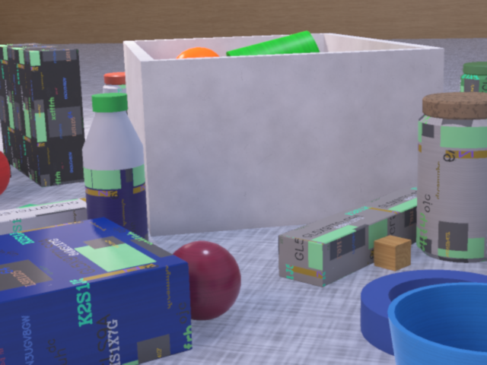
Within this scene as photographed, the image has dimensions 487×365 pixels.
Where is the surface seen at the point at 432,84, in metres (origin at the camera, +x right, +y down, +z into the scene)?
(0.189, -0.098, 0.818)

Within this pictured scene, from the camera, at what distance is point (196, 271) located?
559 millimetres

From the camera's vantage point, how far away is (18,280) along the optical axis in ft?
1.636

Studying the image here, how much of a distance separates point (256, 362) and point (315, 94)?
35.0cm

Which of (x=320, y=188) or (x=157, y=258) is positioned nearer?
(x=157, y=258)

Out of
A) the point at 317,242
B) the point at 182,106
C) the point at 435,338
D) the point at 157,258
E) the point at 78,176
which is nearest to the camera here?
the point at 435,338

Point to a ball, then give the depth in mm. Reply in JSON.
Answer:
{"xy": [210, 278], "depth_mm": 559}

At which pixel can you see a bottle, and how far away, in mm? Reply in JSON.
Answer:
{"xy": [115, 166], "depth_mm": 680}

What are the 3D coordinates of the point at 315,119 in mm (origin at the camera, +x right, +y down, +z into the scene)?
(71, -62, 804)

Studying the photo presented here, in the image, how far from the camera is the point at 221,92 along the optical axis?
78.1 cm

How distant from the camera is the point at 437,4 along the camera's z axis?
3.928 metres

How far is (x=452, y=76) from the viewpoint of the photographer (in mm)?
2203

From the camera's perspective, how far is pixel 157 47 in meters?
1.142

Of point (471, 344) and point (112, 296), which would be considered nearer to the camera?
point (471, 344)

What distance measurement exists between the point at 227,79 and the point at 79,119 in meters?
0.318

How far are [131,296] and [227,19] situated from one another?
384.9cm

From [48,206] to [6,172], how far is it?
0.747 ft

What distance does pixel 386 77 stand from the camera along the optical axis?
2.651 feet

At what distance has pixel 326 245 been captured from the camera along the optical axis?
64.1 cm
